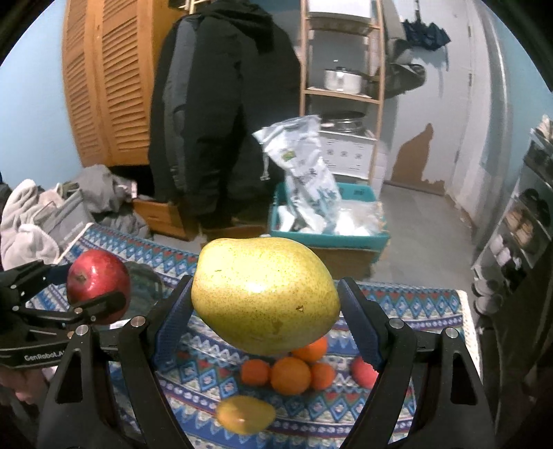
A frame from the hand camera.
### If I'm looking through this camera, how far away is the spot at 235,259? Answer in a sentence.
Seen from the camera, the spot at 235,259 lies at a depth of 9 centimeters.

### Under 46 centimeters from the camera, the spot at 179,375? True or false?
True.

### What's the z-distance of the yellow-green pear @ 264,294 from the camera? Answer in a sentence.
The camera sees the yellow-green pear @ 264,294 at a depth of 8 centimeters.

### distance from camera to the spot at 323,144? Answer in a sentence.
The depth of the spot at 323,144 is 70 centimeters.

